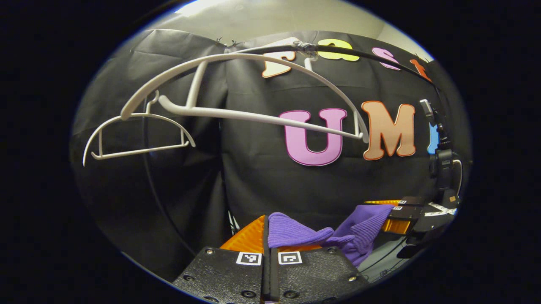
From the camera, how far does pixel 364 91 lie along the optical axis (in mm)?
421

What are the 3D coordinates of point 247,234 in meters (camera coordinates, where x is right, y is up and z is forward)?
(-0.018, -0.076, 0.094)

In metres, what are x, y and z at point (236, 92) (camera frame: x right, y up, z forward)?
(-0.192, 0.401, 0.689)

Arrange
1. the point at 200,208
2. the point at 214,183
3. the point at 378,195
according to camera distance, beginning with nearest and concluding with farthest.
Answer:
the point at 378,195, the point at 200,208, the point at 214,183

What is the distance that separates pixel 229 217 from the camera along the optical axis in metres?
0.785

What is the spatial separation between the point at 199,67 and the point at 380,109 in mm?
611

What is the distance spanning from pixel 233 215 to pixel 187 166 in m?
0.492

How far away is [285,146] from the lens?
61.5 cm

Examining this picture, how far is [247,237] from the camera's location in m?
0.089

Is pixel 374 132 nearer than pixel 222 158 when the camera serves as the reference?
Yes

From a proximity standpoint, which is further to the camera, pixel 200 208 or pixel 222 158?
pixel 222 158

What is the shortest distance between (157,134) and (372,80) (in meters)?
0.927

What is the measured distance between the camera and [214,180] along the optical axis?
0.699 meters

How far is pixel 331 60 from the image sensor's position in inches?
18.47

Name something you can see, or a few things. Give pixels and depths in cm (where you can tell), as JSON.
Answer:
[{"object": "bare white hanger", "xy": [253, 116]}, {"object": "black rail", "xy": [367, 55]}, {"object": "purple garment", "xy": [359, 226]}, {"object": "black cloth wall", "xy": [261, 177], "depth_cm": 67.6}]

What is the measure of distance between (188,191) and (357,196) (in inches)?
31.42

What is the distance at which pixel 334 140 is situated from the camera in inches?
20.89

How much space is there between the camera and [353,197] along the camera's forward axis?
1.692 ft
